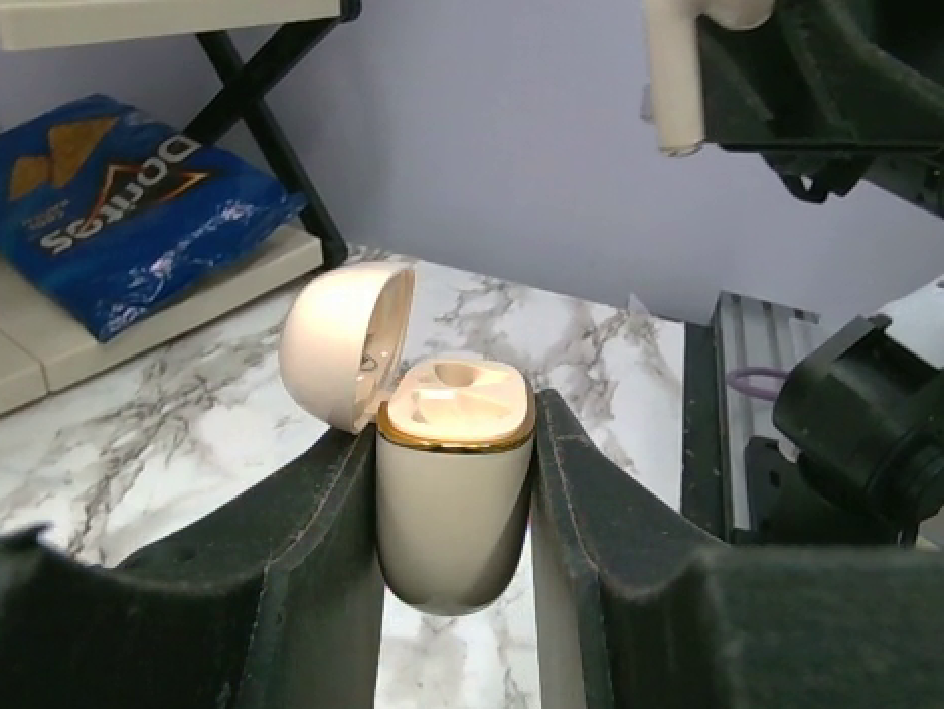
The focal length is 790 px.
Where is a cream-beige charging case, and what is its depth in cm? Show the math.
Location: (455, 421)
Opposite edges: (346, 267), (508, 582)
Apparent size = sqrt((508 - 346)^2 + (582 - 267)^2) = 354 px
True size ≈ 5.0 cm
Depth = focal length * true size / apparent size = 790 * 5.0 / 354 = 11.2 cm
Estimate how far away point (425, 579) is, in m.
0.108
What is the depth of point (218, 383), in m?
0.525
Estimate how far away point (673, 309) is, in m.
0.743
